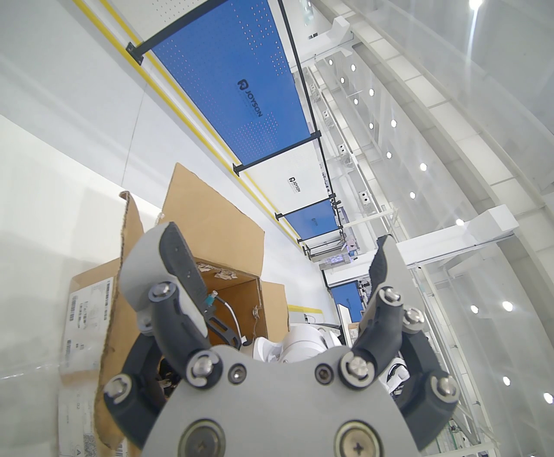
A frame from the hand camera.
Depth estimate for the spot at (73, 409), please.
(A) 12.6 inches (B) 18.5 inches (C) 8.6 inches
(C) 8.6 inches
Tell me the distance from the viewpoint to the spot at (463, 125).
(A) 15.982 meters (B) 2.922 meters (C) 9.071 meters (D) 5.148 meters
(D) 5.148 meters
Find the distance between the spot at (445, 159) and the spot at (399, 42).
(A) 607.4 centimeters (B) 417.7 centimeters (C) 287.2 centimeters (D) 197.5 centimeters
(B) 417.7 centimeters
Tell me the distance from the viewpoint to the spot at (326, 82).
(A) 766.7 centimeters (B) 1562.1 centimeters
(A) 766.7 centimeters
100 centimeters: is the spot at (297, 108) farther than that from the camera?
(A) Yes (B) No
(A) Yes
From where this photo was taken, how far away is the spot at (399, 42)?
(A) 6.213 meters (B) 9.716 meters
(A) 6.213 meters
